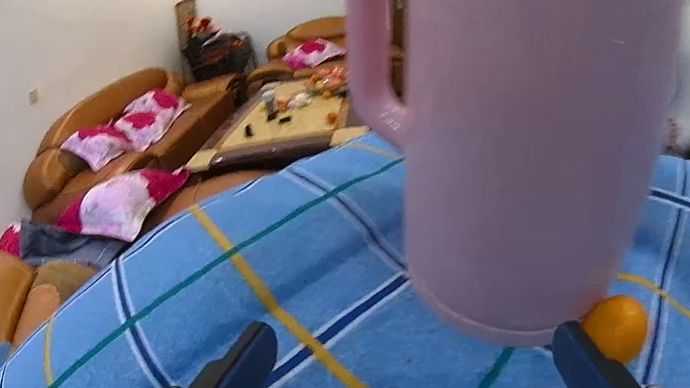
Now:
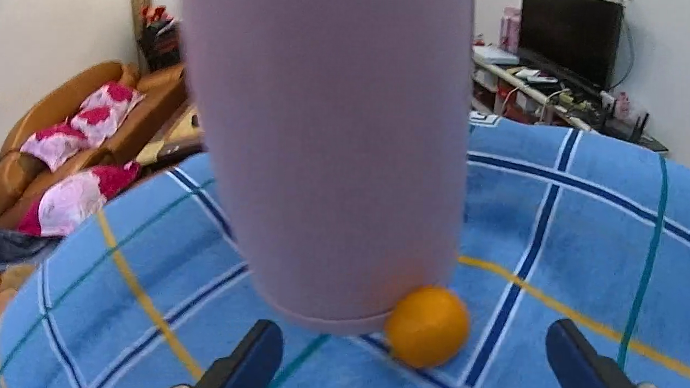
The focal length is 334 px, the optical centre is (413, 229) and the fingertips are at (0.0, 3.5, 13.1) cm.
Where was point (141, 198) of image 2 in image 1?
[261, 197]
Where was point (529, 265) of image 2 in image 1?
[665, 279]
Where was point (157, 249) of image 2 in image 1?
[292, 256]
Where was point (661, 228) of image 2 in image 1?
out of view
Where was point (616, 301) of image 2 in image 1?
out of view
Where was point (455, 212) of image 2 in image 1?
[631, 231]
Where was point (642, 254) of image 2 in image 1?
out of view
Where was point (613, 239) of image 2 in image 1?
out of view
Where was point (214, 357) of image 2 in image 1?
[387, 377]
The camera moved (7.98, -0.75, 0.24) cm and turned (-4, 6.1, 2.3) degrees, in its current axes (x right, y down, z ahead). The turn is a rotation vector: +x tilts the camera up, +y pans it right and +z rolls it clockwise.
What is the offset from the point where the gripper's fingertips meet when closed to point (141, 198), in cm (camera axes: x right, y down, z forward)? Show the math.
Match in image 1: (261, 197)
Lens distortion: too large to triangulate
Depth ≈ 19.1 cm
Right of the camera ≈ -20.7 cm
Down from the camera ≈ -2.4 cm
Offset = (right, down, depth) - fingertips = (-20.7, -2.4, 19.1) - (0.0, 3.5, 13.1) = (-20.7, -5.9, 6.0) cm
Between the fingers? no
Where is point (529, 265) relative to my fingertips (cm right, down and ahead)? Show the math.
Match in image 1: (665, 279)
Lens distortion: too large to triangulate
Depth ≈ 19.3 cm
Right of the camera ≈ 7.0 cm
Down from the camera ≈ 2.2 cm
Offset = (right, down, depth) - fingertips = (7.0, 2.2, 19.3) - (0.0, 3.5, 13.1) = (7.0, -1.3, 6.2) cm
Between the fingers? no
